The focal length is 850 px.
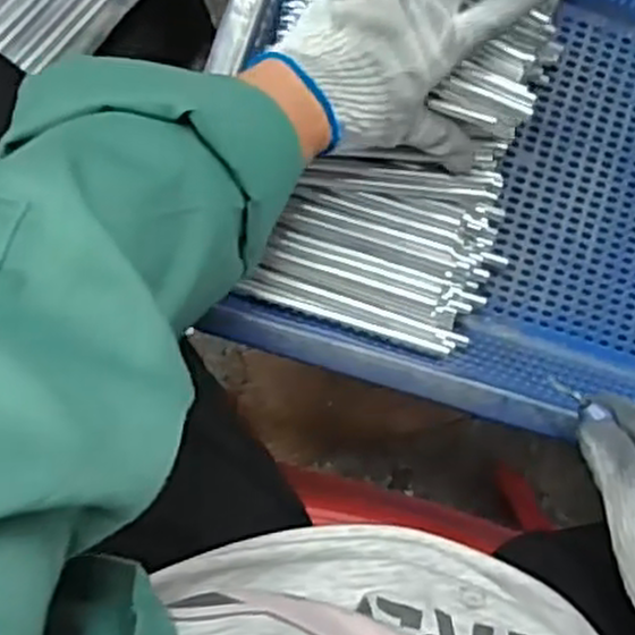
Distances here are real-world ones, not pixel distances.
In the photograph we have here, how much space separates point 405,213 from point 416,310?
0.198ft

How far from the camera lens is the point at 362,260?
0.526 m

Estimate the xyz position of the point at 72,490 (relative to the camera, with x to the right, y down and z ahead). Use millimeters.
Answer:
(-60, 42, 229)

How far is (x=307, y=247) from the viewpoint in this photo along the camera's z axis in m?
0.526

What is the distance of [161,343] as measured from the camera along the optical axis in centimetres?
27.8

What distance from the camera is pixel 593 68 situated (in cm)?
60.6

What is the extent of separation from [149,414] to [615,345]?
45.0 cm

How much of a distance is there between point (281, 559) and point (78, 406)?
19.7 cm

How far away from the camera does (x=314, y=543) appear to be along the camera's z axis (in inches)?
16.81

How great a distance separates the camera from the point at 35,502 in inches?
8.63

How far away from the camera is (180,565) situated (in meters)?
0.418

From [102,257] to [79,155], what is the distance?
3.9cm

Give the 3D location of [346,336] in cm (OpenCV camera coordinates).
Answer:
(1.9, 0.9, 50.8)

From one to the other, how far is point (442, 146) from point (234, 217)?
181 mm

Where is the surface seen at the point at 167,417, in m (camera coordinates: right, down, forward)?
(-0.043, 0.028, 0.263)

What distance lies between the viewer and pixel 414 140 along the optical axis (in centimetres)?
48.9

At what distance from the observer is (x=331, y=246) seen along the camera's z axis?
0.526m
